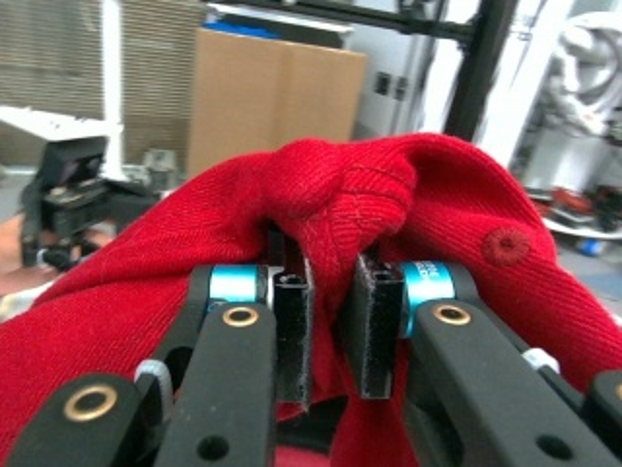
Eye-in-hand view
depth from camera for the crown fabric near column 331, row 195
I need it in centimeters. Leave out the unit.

9.0

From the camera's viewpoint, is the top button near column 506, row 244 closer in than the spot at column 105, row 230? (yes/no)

Yes.

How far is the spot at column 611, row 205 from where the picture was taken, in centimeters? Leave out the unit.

296.7

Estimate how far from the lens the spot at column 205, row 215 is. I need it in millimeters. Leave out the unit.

103

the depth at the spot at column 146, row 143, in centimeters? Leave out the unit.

232.3

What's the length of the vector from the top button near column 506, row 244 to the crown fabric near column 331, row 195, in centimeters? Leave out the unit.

3.8

